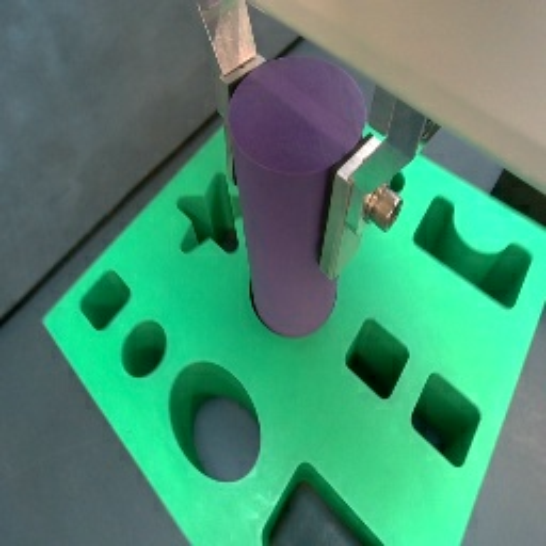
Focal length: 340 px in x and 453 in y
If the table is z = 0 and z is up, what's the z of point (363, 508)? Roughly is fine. 5 cm
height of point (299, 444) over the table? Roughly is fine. 5 cm
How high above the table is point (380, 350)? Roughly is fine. 3 cm
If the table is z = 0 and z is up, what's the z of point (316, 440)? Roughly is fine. 5 cm
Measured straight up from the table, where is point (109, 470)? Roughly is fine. 0 cm
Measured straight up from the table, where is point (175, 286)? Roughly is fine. 5 cm
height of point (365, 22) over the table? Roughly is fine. 19 cm
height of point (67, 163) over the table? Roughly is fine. 4 cm
